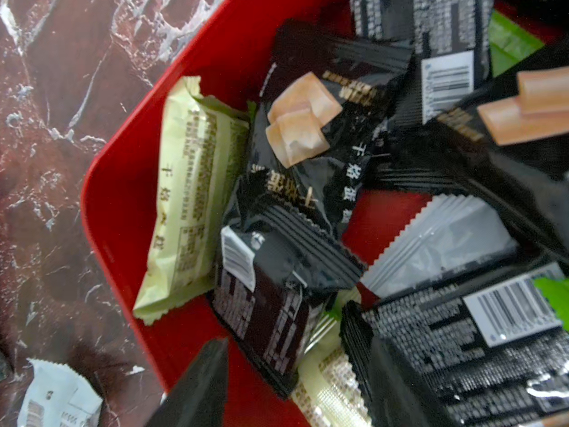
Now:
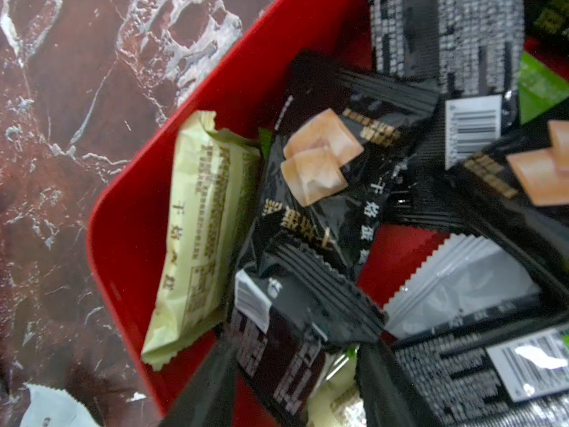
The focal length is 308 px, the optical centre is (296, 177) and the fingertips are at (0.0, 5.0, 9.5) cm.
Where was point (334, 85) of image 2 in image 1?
[314, 50]
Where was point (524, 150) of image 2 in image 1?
[493, 100]
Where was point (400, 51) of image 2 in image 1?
[378, 14]
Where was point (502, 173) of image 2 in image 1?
[471, 122]
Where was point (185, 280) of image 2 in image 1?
[175, 240]
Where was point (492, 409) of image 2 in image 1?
[469, 356]
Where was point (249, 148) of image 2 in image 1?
[237, 119]
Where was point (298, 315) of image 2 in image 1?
[281, 267]
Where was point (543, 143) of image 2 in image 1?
[511, 92]
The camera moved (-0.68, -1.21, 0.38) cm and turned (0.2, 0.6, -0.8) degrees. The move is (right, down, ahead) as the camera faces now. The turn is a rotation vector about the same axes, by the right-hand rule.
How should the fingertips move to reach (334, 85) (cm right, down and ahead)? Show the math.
Match in image 1: (314, 50)
Lens distortion: small
Corrected for the turn = (314, 50) rotated by (-0.2, -0.6, 0.8) degrees = (313, 52)
Shift in y = 52 − 85 = -33 px
Pixels from centre = 52 − 177 = -125 px
Depth = (focal length × move down − pixels from centre × move ahead) ÷ shift = (308 × (-1.21) − (-125) × 0.38) ÷ (-33) = (-372.68 − (-47.5)) ÷ (-33) = -325.18 ÷ (-33) = 9.9 cm
Right of the camera ≈ 1.2 cm
Down from the camera ≈ -2.7 cm
Offset = (right, down, depth) − fingertips = (1.2, -2.7, 9.9) − (0.0, 5.0, 9.5) = (1.2, -7.7, 0.4) cm
Would closing now pinch that exact spot? no
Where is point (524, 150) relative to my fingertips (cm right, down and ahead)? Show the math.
Match in image 1: (493, 100)
Lens distortion: small
Corrected for the turn = (493, 100) rotated by (-0.2, -0.6, 0.8) degrees = (489, 104)
Shift in y = 104 − 150 = -46 px
Pixels from centre = 104 − 177 = -73 px
Depth = (focal length × move down − pixels from centre × move ahead) ÷ shift = (308 × (-1.21) − (-73) × 0.38) ÷ (-46) = (-372.68 − (-27.74)) ÷ (-46) = -344.94 ÷ (-46) = 7.5 cm
Right of the camera = (x − centre x) × depth ÷ focal length = (524 − 296) × 7.5 ÷ 308 = 5.6 cm
Down from the camera = (y − centre y) × depth ÷ focal length = (150 − 177) × 7.5 ÷ 308 = -0.7 cm
Offset = (right, down, depth) − fingertips = (5.6, -0.7, 7.5) − (0.0, 5.0, 9.5) = (5.6, -5.7, -2.0) cm
Would closing now pinch that exact spot? no
